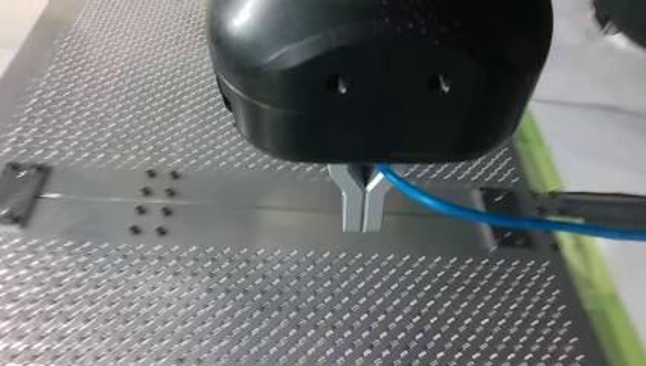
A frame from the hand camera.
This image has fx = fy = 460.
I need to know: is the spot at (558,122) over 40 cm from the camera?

Yes.

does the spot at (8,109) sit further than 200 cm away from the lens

No.

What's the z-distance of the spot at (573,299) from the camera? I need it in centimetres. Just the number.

56.5

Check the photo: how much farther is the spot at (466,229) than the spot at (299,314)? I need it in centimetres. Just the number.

9.8

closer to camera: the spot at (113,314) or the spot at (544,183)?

spot at (113,314)

